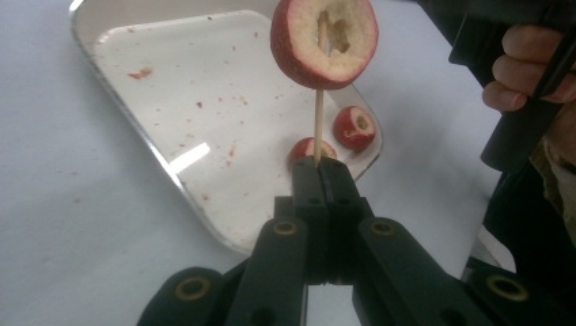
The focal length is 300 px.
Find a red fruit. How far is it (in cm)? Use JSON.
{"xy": [355, 125], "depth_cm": 19.5}
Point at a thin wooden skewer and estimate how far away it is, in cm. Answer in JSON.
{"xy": [322, 19], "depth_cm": 7.2}
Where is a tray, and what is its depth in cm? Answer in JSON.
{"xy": [219, 113], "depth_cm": 16.4}
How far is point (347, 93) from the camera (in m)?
0.219
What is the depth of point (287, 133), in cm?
18.5
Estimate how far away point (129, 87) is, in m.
0.142
